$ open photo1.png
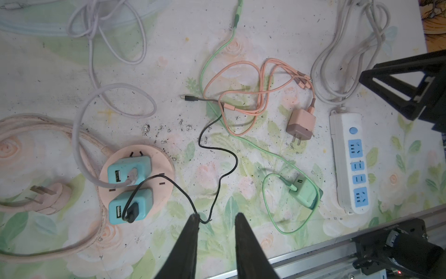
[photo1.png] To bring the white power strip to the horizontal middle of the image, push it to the left.
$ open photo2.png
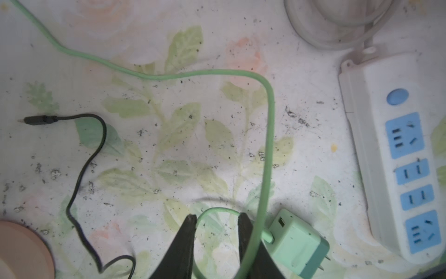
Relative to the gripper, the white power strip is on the right.
